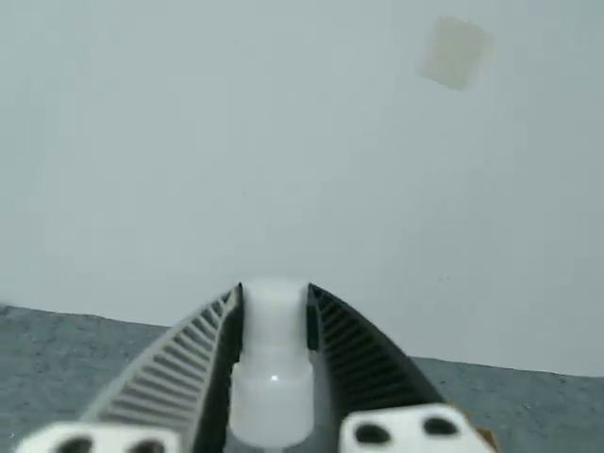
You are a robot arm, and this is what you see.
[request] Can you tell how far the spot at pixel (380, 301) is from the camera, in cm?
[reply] about 51.5 cm
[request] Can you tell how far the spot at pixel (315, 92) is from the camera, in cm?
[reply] about 40.8 cm
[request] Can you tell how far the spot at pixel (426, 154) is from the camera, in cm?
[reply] about 44.8 cm
